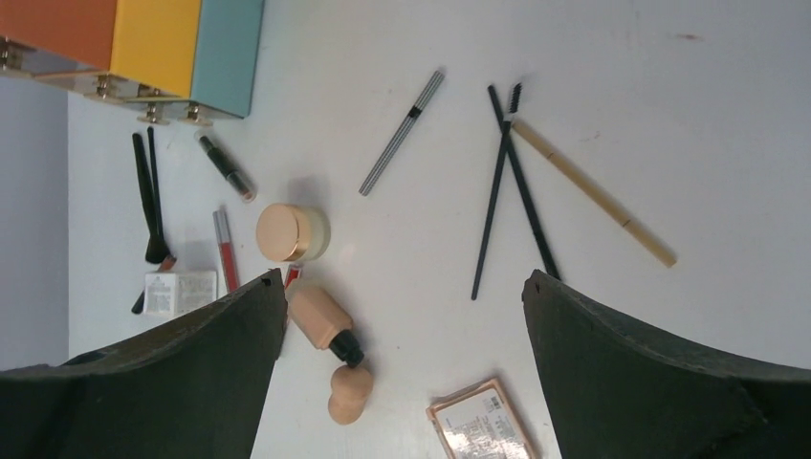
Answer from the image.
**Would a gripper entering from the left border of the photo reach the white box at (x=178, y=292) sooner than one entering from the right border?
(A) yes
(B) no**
A

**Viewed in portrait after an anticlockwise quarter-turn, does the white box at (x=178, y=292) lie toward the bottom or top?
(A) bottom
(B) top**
A

